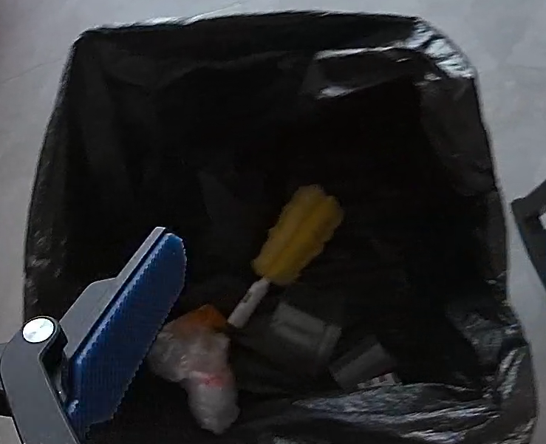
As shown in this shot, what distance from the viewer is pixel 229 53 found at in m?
0.36

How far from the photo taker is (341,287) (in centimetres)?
46.1

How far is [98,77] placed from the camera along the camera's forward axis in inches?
13.79

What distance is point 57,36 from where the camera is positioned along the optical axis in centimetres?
60.8

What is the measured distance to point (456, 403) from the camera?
268 millimetres

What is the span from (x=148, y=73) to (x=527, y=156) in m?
0.48

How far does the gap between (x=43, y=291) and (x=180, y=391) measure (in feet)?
0.57

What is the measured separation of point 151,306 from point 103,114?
1.010 feet

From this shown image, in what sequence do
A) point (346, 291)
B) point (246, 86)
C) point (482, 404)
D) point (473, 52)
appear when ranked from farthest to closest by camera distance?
point (473, 52)
point (346, 291)
point (246, 86)
point (482, 404)

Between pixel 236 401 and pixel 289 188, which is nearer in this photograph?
pixel 236 401

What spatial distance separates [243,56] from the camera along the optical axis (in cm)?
36.3

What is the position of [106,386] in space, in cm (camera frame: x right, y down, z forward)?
(-3.3, 3.2, 8.0)

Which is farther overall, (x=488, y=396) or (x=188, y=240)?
(x=188, y=240)

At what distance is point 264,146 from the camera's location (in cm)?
44.6

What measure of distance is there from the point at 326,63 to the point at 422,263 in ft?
0.68

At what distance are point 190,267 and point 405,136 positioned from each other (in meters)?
0.26

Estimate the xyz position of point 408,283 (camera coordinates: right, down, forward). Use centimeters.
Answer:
(13.2, 6.4, 44.0)

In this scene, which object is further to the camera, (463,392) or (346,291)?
(346,291)

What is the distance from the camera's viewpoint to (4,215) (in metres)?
0.52

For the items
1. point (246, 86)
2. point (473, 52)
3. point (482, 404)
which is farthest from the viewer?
point (473, 52)

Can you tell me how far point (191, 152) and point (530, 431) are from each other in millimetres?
368

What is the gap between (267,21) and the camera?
1.121 ft

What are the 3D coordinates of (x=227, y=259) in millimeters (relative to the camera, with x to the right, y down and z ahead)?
(-47, 40, 475)
